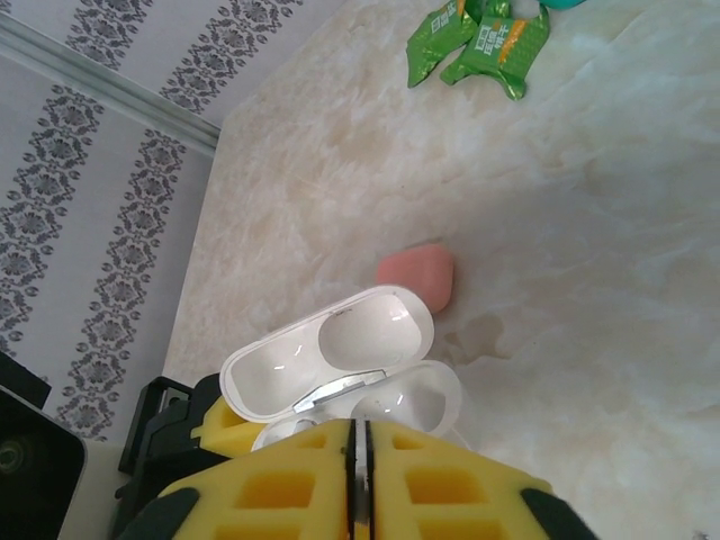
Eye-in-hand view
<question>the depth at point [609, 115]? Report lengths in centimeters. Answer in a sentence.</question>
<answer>I'd say 23 centimetres.</answer>
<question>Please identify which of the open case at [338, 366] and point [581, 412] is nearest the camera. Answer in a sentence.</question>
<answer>That would be the open case at [338, 366].</answer>
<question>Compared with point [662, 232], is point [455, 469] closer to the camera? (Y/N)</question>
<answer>Y</answer>
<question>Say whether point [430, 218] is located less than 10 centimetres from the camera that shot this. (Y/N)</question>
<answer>N</answer>
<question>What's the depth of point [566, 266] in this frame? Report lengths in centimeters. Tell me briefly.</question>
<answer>23 centimetres, roughly.</answer>
